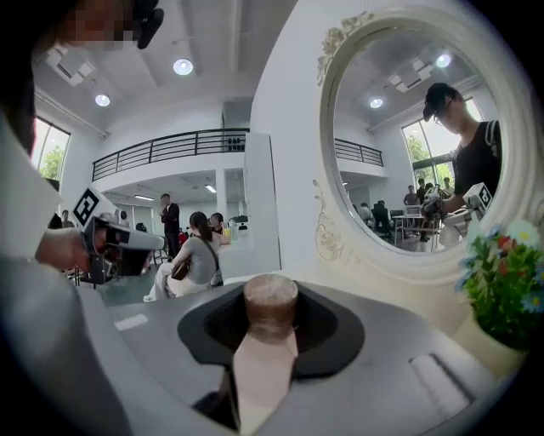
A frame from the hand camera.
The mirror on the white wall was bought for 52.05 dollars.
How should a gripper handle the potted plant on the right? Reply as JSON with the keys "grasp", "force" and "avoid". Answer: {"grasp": "around the pot", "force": "gentle but firm", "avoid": "squeezing the flowers and leaves"}
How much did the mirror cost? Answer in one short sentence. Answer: The mirror cost 52.05 dollars.
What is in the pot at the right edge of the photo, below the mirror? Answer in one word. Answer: Flowers
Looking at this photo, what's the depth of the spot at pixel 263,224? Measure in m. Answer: Approx. 1.23m
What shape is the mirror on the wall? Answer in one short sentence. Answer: The mirror is oval.
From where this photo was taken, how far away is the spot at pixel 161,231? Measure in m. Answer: Approx. 4.23m
